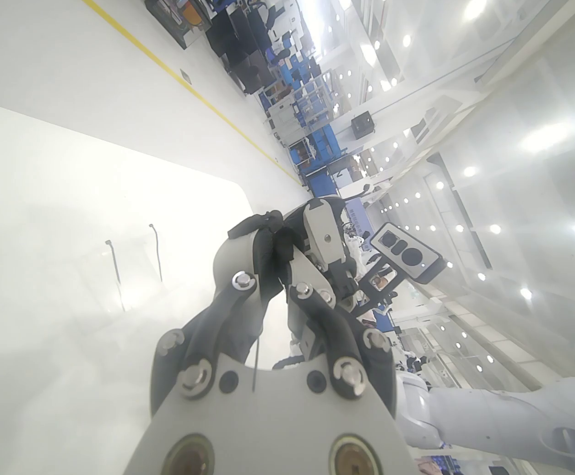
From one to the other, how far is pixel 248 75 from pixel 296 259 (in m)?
4.820

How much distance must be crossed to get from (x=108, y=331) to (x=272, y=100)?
6.123m

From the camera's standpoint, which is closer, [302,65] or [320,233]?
[320,233]

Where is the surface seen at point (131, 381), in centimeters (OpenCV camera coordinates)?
(-19.4, 17.9, 24.5)

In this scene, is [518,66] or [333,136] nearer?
[518,66]

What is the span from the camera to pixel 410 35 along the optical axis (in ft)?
14.244

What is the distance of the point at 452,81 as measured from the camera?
13.214ft

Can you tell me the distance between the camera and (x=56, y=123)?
0.869 m

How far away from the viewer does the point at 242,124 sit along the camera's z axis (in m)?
3.356

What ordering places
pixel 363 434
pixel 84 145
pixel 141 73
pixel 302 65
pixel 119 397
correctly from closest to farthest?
pixel 363 434 → pixel 119 397 → pixel 84 145 → pixel 141 73 → pixel 302 65

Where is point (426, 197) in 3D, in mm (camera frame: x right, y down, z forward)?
(4233, -1217, 6456)

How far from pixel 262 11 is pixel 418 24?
10.252 ft

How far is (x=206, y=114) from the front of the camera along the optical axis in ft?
7.588

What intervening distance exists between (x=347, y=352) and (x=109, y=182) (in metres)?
0.410

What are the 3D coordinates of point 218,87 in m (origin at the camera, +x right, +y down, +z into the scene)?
(-1.022, -2.203, 2.948)

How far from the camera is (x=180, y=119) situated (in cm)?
179.3

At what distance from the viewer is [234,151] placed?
267.0cm

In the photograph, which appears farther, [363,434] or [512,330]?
[512,330]

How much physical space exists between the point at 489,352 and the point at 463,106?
18.038 feet

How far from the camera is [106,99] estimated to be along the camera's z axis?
115.8 centimetres

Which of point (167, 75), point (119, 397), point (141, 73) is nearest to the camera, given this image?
point (119, 397)

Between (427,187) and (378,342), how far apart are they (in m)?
7.688

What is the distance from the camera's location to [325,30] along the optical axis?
4.976 metres
